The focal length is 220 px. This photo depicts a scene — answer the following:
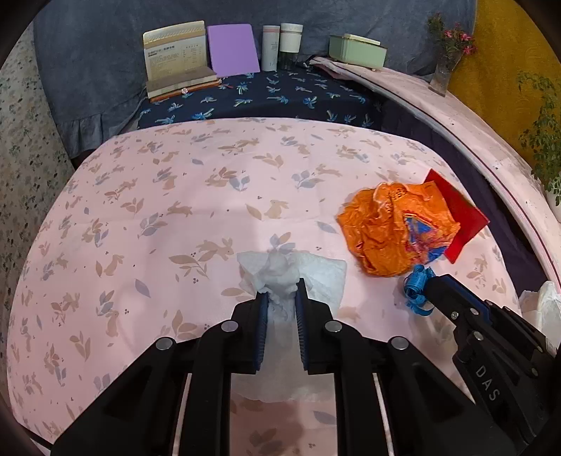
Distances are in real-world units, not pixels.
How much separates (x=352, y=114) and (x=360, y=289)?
0.585 meters

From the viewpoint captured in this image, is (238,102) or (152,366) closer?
(152,366)

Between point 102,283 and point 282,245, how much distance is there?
0.554 ft

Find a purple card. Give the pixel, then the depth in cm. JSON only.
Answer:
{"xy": [231, 48], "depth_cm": 53.9}

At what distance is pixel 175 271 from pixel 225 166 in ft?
0.424

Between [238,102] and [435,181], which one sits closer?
[435,181]

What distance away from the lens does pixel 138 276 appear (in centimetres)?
14.8

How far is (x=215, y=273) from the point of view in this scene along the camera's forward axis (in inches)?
6.12

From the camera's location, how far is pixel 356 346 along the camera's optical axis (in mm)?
64

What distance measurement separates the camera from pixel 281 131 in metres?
0.284

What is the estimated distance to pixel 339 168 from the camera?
243mm

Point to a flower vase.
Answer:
[445, 70]

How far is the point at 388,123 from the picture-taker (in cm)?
61.8

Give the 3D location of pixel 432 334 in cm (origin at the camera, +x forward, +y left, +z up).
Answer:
(13.1, -12.5, -8.8)

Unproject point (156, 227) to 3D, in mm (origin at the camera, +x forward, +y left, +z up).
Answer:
(177, 115, 1)

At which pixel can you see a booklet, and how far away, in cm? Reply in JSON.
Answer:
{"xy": [175, 59], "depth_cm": 47.9}

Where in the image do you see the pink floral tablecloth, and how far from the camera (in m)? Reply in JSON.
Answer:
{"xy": [175, 197], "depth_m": 0.200}

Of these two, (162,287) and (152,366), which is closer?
(152,366)

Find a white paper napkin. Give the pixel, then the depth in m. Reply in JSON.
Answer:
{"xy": [281, 274], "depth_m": 0.122}

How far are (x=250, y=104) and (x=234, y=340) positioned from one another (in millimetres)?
477

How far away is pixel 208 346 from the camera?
0.065m

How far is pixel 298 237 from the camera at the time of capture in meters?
0.182

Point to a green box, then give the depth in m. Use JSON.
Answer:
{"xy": [358, 50], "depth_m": 0.533}
